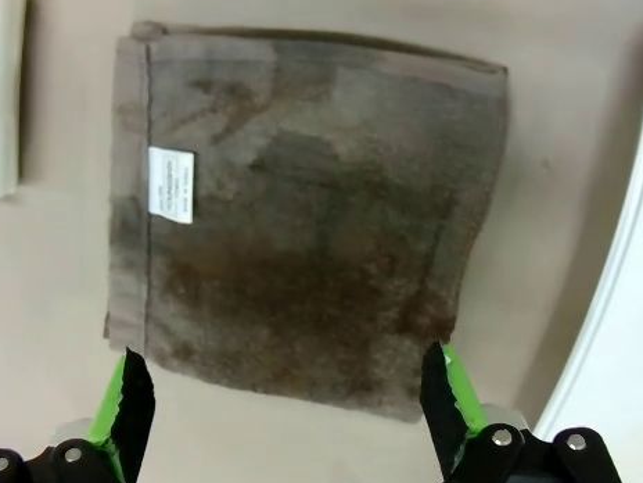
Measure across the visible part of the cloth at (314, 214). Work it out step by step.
Physical span: about 16.0 cm
Edges: (110, 176), (473, 245)
Apparent span = sqrt((473 - 110)^2 + (245 - 176)^2) = 369 px
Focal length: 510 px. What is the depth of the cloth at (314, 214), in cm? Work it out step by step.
Distance = focal length * physical span / apparent span = 510 * 16.0 / 369 = 22.1 cm
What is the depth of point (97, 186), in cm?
24.6
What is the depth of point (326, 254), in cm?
20.8
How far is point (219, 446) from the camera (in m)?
0.269
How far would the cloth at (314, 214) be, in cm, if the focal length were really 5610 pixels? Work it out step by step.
Distance = focal length * physical span / apparent span = 5610 * 16.0 / 369 = 243.3 cm
